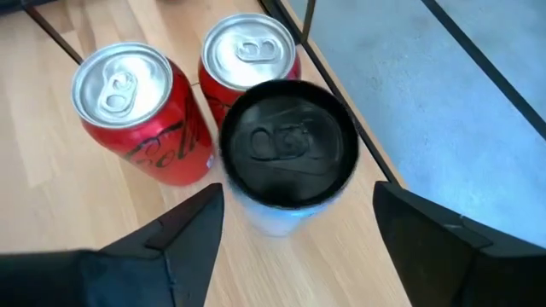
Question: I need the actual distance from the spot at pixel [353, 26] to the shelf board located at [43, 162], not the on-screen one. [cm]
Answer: Approx. 141.0 cm

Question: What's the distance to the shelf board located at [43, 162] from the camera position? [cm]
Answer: Approx. 30.1 cm

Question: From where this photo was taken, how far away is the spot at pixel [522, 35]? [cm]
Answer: Approx. 139.6 cm

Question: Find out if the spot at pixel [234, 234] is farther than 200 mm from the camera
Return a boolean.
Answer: True

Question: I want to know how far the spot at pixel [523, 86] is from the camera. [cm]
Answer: Approx. 130.1 cm

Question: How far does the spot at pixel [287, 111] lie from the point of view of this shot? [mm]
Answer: Approx. 111 mm

